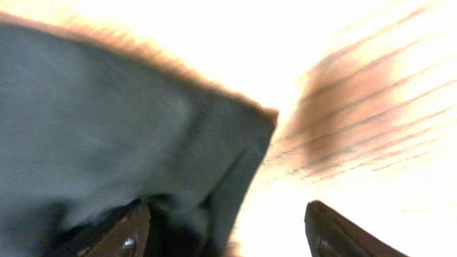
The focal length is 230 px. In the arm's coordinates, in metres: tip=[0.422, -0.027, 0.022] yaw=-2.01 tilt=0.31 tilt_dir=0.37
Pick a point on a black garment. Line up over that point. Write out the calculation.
Black garment: at (119, 135)
Going straight down, the gripper lands at: (239, 181)
Error right in the image ≈ -0.067 m
Error up in the image ≈ 0.021 m
Image right, in the arm's axes = (cos(yaw), sin(yaw)) = (cos(-2.01), sin(-2.01)) = (-0.425, -0.905)
Image up, in the arm's axes = (-sin(yaw), cos(yaw)) = (0.905, -0.425)
Move = error right · image right + error up · image up = -0.067 · (-0.425, -0.905) + 0.021 · (0.905, -0.425) = (0.047, 0.052) m
New position = tip + move = (0.422, -0.027) + (0.047, 0.052) = (0.469, 0.025) m
Length of the move = √(0.047² + 0.052²) = 0.070 m
Lined up before moving (within 0.02 m)? 0.070 ≥ 0.02, so no
